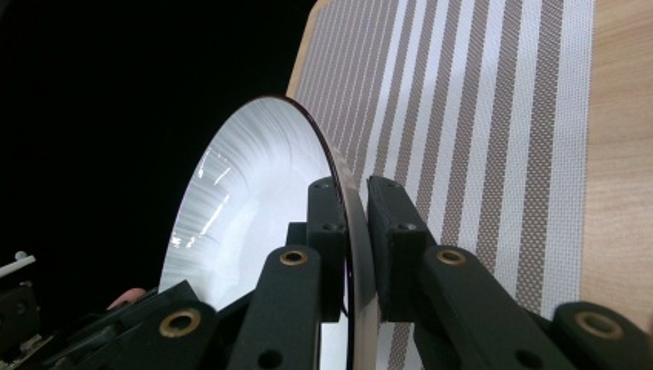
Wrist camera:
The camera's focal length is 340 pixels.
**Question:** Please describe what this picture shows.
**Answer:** The picture shows a black gripper grasping the edge of a white dish with a dark rim, beside a striped mat on a wood-toned surface, with a dark area to the left.

**Question:** Which is the closer of the two, the surface at <391, 23> or the surface at <561, 253>? Use a full sentence.
**Answer:** Looking at the surface at <391, 23> and the surface at <561, 253>, what sits nearer the lens is the surface at <561, 253>.

**Question:** Range to the placemat located at <479, 116>? Use a full sentence.
**Answer:** From the lens, the placemat located at <479, 116> is about 21 cm away.

**Question:** Distance of the plate located at <254, 191> from the lens? Use a full sentence.
**Answer:** Seen from the camera, the plate located at <254, 191> lies at a depth of 20 cm.

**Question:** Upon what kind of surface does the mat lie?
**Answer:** The mat lies on a light brown surface with a wood-grain appearance.

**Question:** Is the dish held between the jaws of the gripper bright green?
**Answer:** No, the dish held by the gripper is white with a dark rim.

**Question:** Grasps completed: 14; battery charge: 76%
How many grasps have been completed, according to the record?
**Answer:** According to the record, 14 grasps have been completed.

